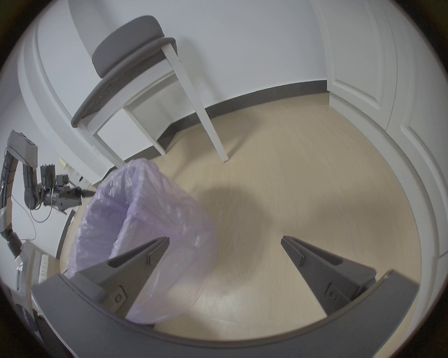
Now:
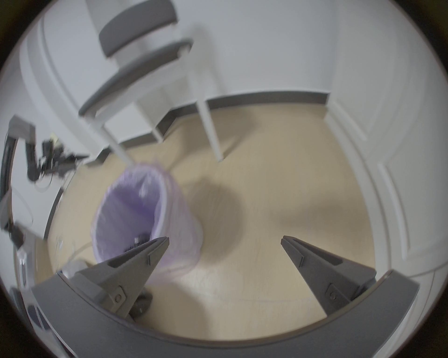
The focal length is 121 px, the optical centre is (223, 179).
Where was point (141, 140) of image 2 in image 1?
[144, 155]
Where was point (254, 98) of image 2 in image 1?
[252, 99]
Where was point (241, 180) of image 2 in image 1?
[251, 178]
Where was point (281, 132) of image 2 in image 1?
[287, 123]
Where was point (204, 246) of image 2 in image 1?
[215, 261]
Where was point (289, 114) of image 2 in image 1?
[291, 107]
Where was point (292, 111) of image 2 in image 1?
[293, 103]
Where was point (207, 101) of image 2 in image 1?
[205, 109]
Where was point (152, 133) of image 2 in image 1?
[153, 147]
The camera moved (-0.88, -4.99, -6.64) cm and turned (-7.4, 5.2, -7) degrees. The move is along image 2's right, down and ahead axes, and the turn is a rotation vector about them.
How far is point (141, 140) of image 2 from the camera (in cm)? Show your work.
Same point in image 1: (144, 155)
Lens distortion: too large to triangulate
Depth by eye ≈ 76.8 cm
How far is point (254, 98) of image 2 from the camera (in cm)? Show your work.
Same point in image 1: (252, 99)
Lens distortion: too large to triangulate
Depth by eye ≈ 70.6 cm
